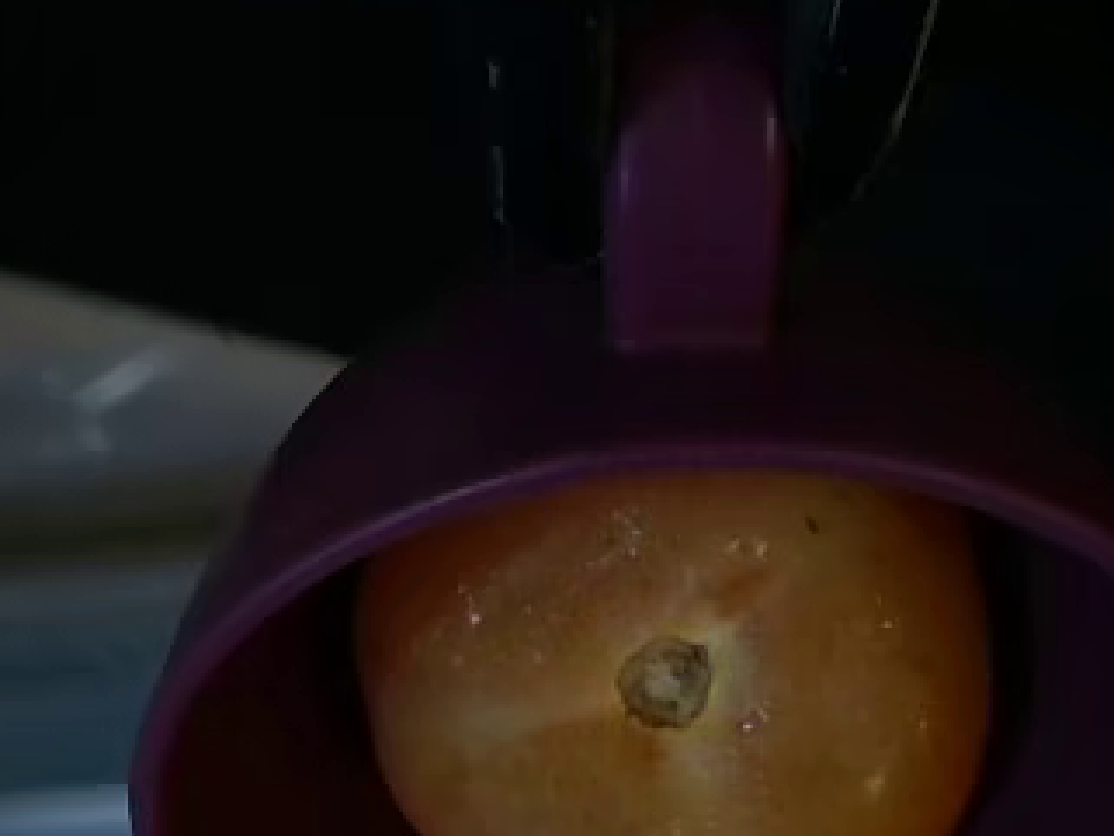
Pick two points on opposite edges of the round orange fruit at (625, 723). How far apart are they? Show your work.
Physical size ≈ 6.2 cm
Edges: (373, 723), (987, 723)
Apparent size = 987 - 373 = 614 px
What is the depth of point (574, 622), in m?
0.128
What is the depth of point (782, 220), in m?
0.088
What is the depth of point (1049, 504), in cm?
9.7
